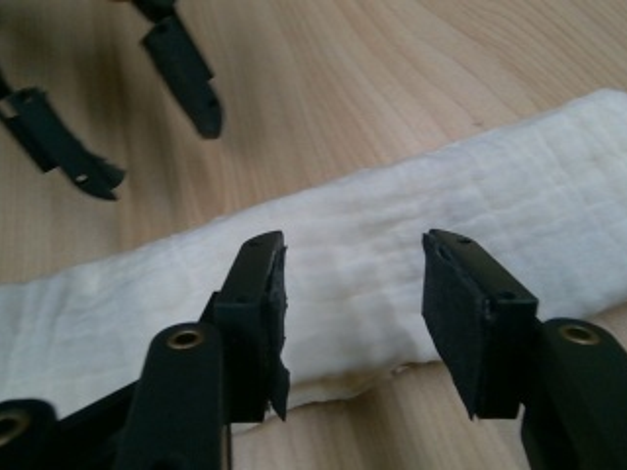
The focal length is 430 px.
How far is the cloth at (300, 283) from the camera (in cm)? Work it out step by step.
Real size ~ 7.5 cm
Edges: (274, 200), (337, 396)
Apparent size = sqrt((337 - 274)**2 + (396 - 200)**2) = 206 px
Depth = focal length * real size / apparent size = 430 * 7.5 / 206 = 15.7 cm
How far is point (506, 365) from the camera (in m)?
0.070
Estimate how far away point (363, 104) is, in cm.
18.3
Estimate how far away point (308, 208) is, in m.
0.162
